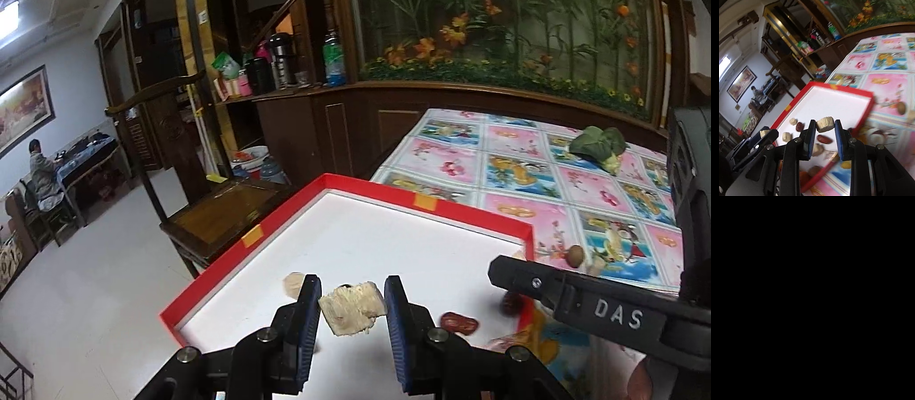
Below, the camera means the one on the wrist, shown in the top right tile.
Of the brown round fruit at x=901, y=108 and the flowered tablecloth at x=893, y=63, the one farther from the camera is the flowered tablecloth.
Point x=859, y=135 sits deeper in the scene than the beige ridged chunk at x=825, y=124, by 0.039 meters.
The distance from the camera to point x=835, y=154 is 0.125 meters.
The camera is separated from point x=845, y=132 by 0.089 meters.
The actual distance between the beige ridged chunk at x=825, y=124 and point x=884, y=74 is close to 0.221 meters.
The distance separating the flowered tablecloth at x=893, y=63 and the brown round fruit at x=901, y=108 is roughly 0.181 meters.
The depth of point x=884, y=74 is 0.202 meters.
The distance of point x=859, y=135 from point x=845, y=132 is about 0.084 meters.
